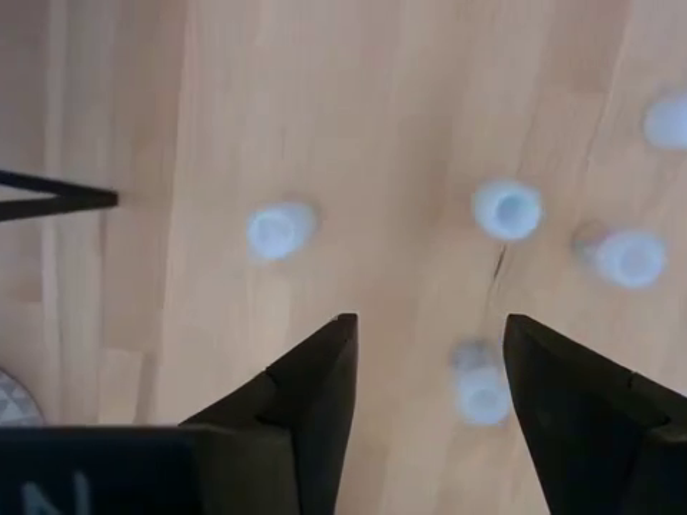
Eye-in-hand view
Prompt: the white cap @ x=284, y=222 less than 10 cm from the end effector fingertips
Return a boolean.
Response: false

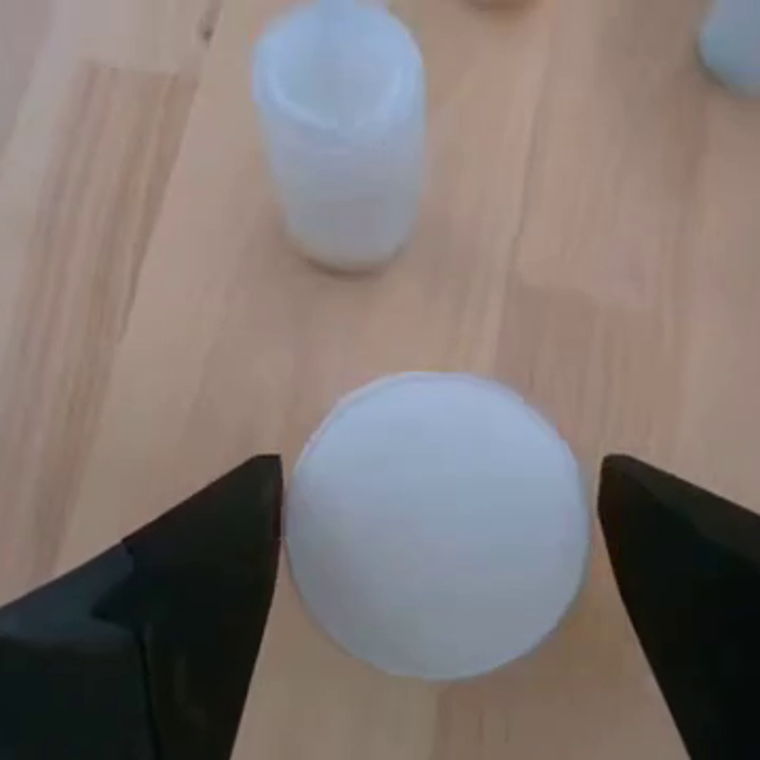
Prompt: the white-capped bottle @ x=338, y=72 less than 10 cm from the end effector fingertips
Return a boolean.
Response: true

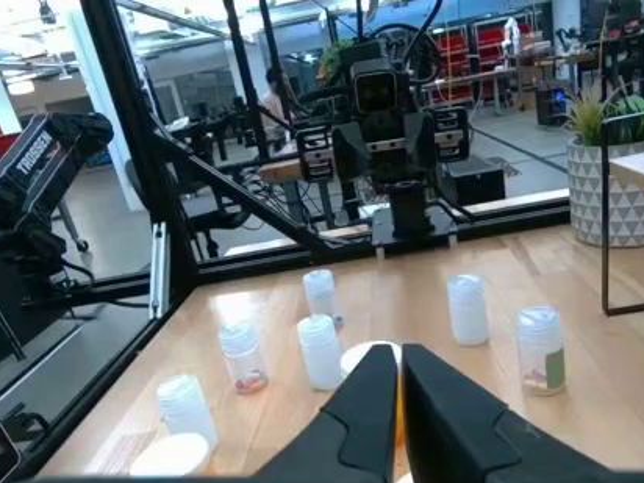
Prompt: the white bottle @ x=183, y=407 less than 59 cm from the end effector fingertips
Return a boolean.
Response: true

